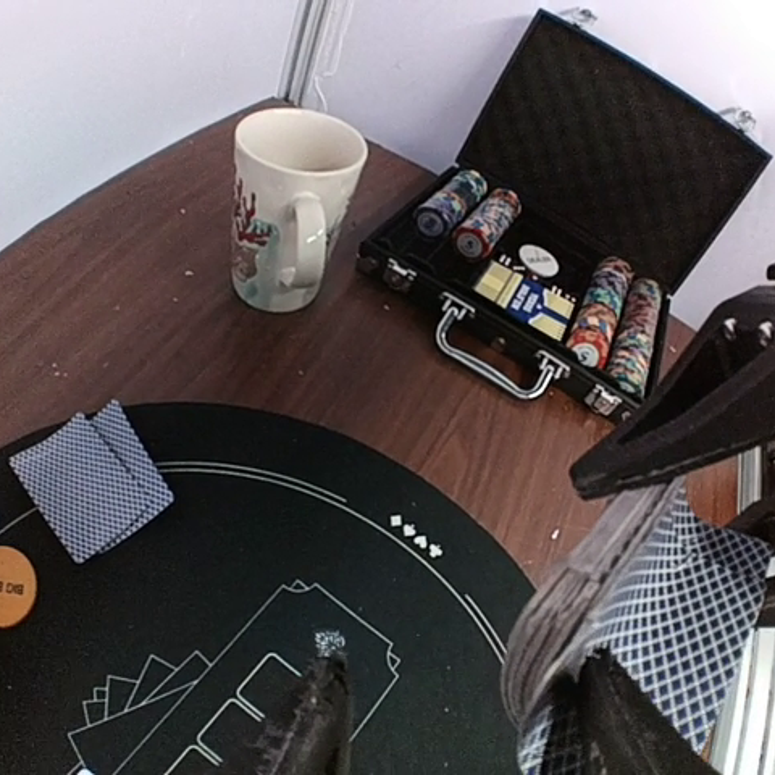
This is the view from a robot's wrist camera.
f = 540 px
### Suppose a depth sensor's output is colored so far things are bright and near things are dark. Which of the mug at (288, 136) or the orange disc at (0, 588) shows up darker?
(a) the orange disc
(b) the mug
a

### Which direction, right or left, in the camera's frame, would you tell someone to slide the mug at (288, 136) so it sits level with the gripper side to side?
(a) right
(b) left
a

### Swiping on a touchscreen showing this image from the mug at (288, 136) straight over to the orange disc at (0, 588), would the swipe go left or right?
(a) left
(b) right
a

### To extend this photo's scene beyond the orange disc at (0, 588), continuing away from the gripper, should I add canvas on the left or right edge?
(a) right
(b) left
b

